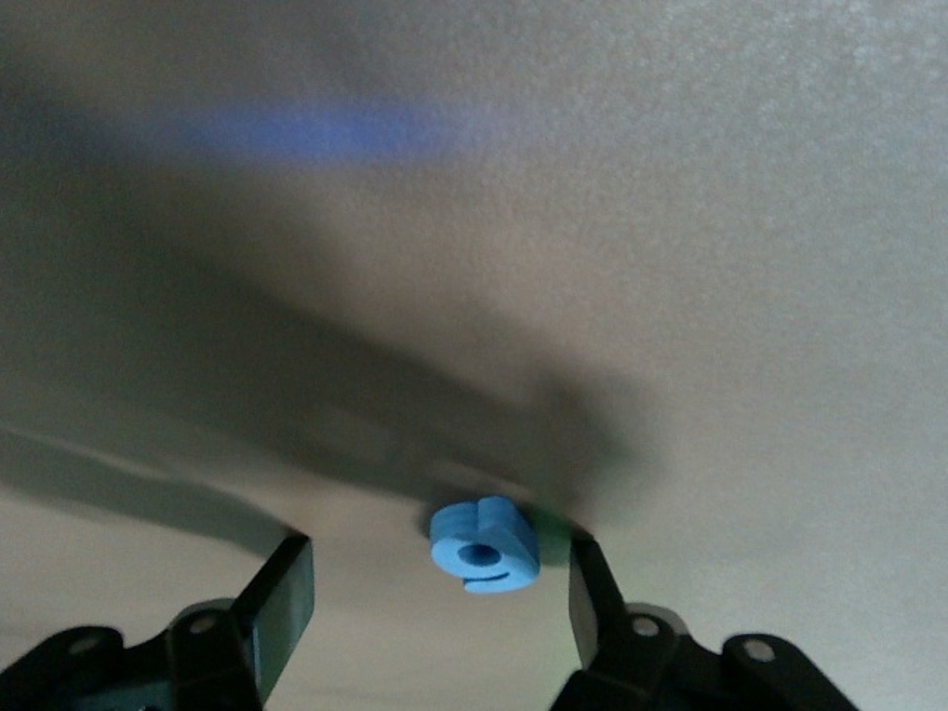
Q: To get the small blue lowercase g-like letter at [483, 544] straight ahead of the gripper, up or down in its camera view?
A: up
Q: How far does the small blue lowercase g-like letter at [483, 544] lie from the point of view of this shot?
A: about 5.6 inches
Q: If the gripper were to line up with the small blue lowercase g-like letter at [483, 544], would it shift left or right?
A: right
